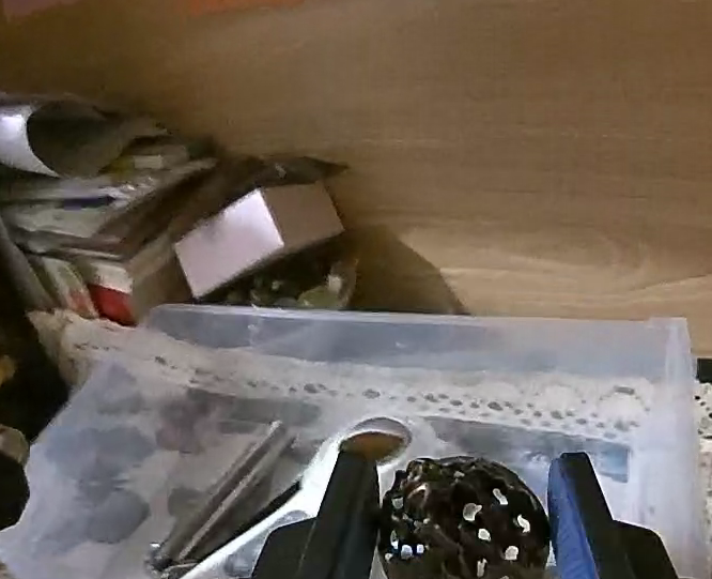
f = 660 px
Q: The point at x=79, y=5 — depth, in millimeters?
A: 409
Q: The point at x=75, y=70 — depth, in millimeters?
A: 439
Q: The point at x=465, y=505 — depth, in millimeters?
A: 122
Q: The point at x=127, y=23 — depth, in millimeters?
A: 400
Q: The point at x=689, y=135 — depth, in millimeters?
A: 294
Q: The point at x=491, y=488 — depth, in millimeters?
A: 123
